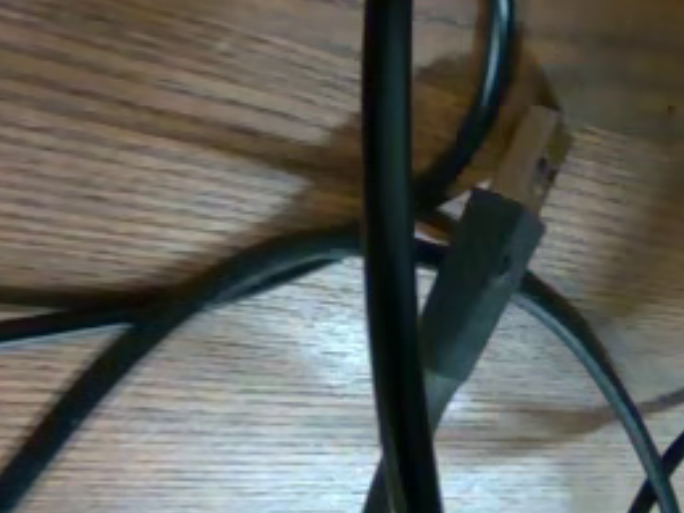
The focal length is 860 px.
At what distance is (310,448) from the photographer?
147 millimetres

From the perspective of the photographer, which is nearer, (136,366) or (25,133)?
(25,133)

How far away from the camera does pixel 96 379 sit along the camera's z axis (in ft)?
0.408

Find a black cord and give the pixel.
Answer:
(394, 249)

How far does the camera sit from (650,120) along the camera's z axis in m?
0.124

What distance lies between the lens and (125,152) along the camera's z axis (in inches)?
4.18

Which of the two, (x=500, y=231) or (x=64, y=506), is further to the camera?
(x=64, y=506)

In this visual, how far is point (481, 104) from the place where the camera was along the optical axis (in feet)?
0.374

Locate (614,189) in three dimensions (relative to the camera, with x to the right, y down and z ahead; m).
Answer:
(0.042, -0.011, 0.131)

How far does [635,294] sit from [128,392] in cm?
8.6

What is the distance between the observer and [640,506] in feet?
0.624

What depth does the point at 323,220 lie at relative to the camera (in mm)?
120

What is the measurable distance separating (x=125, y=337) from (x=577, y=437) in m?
0.094

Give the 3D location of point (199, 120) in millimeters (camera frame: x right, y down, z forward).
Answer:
(-16, -16, 106)

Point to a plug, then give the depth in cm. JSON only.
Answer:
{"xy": [497, 223], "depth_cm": 11.2}

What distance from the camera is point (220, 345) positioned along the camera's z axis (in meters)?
0.128

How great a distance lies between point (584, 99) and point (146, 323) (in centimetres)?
6.8

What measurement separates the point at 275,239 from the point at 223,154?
0.015 meters

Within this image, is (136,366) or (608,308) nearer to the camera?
(136,366)
